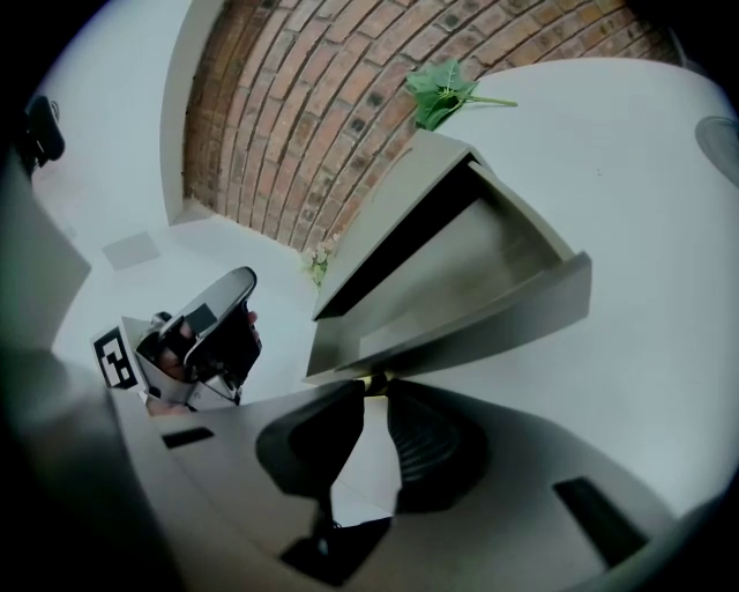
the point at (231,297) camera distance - 0.129 m
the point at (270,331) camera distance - 0.523 m
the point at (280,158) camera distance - 0.398 m
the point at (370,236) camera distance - 0.150 m
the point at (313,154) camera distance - 0.394 m
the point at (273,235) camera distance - 0.614 m
